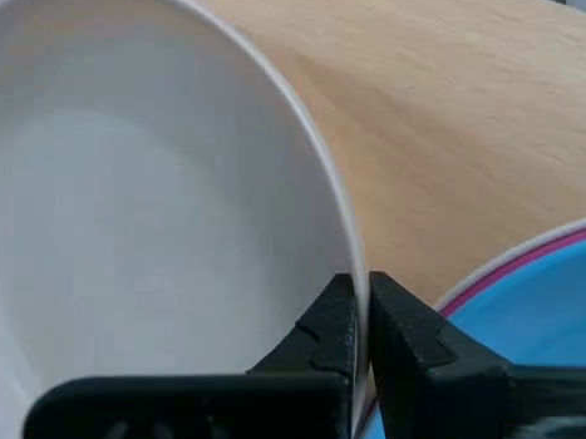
Input: For the shelf at (x=517, y=108) and the beige plate at (x=102, y=221), whose distance to the camera is larger?
Output: beige plate
Input: For the point at (x=379, y=336) and the point at (x=58, y=95), whose distance to the camera is larger?
Output: point at (x=58, y=95)
Input: For the point at (x=284, y=230) and the point at (x=329, y=118), whose distance to the camera is larger?
Output: point at (x=329, y=118)
Input: How far is the point at (x=195, y=256) from me, looking through this camera? Report lengths in mm. Number only.
Output: 148
Input: Give me the range from the camera to the point at (x=103, y=38). Report lengths in mm. Number only.
Output: 143
Input: Depth of the point at (x=217, y=226) from the viewer? Report lengths in mm. Number only.
Output: 143
